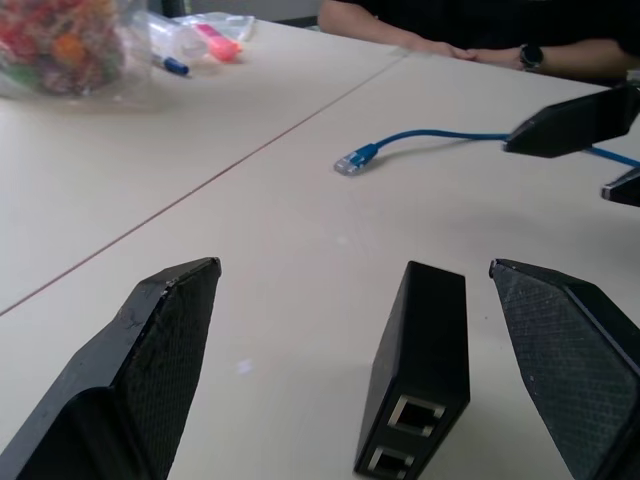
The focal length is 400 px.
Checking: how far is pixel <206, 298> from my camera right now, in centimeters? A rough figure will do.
9 centimeters
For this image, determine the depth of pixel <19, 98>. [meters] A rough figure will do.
0.33 meters
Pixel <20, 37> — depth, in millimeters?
308 millimeters
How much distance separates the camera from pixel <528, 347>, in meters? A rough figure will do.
0.09 meters
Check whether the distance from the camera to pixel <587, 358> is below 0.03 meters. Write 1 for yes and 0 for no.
0
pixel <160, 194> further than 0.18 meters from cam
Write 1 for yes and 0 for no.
1
